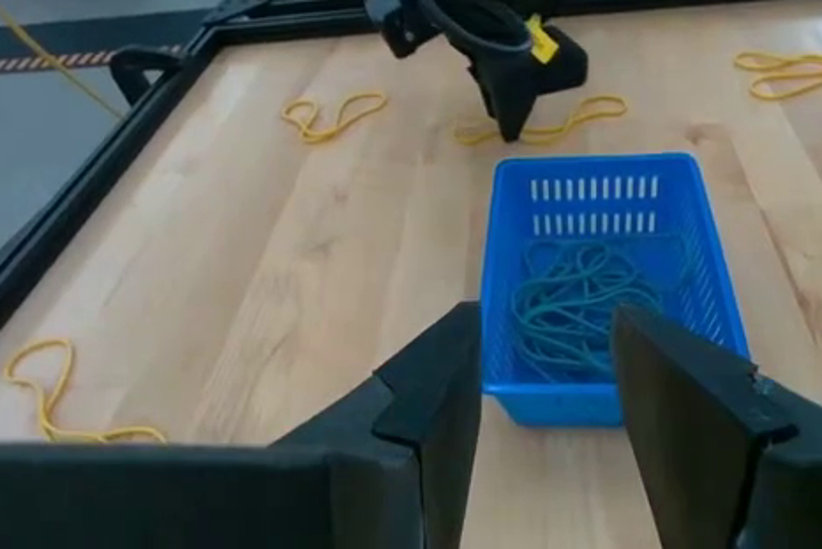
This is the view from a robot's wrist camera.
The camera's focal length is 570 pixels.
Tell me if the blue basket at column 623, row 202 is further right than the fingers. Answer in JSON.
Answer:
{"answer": true}
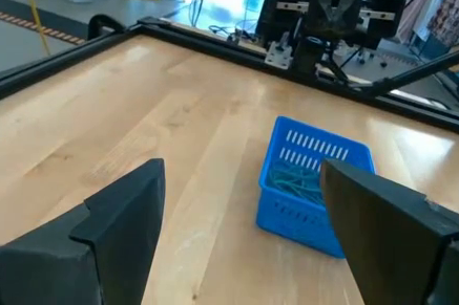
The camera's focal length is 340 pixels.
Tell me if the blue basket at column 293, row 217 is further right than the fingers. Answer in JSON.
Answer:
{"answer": true}
